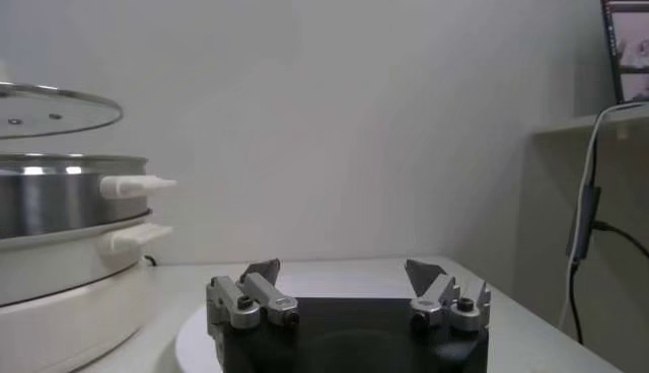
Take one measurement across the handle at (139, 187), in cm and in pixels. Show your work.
Actual size ≈ 7.3 cm
Opposite edges: (100, 187), (168, 187)
Apparent size = 168 − 100 = 68 px
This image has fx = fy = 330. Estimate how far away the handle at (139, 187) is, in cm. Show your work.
Depth = focal length × actual size ÷ apparent size = 330 × 7.3 ÷ 68 = 35.4 cm
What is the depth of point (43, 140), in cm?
68.2
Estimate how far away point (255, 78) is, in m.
0.69
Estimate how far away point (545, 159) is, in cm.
75.7
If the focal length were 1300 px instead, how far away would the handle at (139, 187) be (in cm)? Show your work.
Depth = focal length × actual size ÷ apparent size = 1300 × 7.3 ÷ 68 = 139.6 cm
